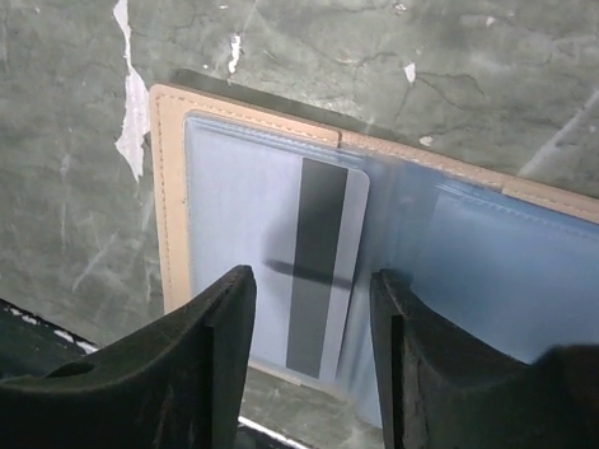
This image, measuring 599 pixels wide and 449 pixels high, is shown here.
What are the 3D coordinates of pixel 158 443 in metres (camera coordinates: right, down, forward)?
(-0.017, 0.027, 0.062)

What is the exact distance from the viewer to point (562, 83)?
106mm

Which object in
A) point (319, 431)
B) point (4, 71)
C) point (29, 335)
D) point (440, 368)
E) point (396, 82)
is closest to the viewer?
point (440, 368)

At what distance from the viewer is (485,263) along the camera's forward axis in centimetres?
13.2

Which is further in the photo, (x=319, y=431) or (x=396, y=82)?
(x=319, y=431)

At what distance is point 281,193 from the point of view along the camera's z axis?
5.91 inches

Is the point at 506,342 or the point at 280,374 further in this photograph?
the point at 280,374

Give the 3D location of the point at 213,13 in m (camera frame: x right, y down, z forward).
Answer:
(-0.023, -0.056, 0.133)

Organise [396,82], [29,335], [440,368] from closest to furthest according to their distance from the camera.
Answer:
[440,368] < [396,82] < [29,335]

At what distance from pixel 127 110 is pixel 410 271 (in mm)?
102

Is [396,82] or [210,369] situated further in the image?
[396,82]

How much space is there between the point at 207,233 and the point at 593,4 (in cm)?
12.8

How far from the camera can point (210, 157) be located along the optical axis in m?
0.15

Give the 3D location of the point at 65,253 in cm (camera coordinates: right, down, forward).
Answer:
(-9.8, 1.2, 21.7)

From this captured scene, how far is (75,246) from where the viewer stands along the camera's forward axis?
8.30 inches

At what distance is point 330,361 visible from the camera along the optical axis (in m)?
0.18

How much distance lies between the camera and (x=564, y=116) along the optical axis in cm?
10.9

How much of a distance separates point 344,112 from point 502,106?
1.57 inches

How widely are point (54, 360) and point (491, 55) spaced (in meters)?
0.26

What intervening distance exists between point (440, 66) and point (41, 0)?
122 mm

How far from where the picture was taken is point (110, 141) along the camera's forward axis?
172 millimetres

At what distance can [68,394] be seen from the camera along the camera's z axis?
44mm
